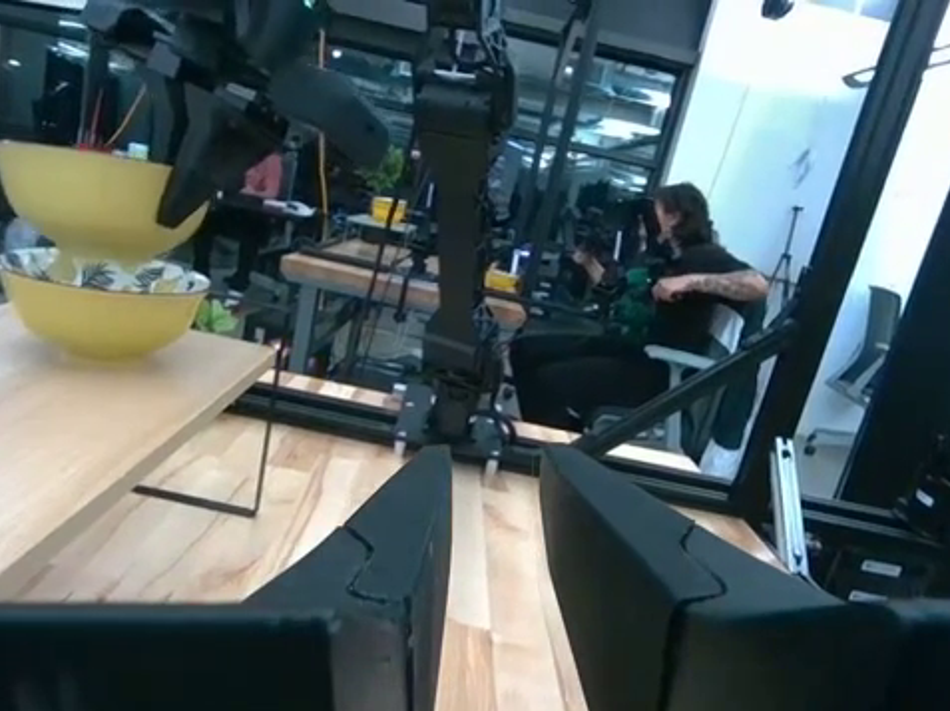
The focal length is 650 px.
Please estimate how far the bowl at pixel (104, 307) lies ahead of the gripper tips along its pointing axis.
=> approx. 9.8 in
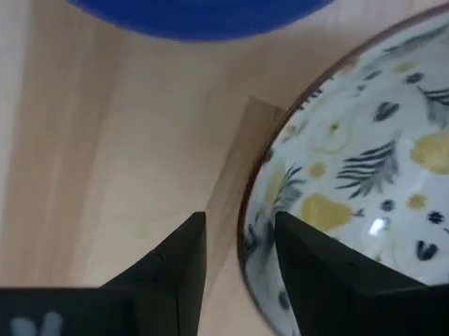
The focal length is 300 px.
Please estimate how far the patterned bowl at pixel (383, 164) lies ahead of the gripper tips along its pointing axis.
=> approx. 1.0 in
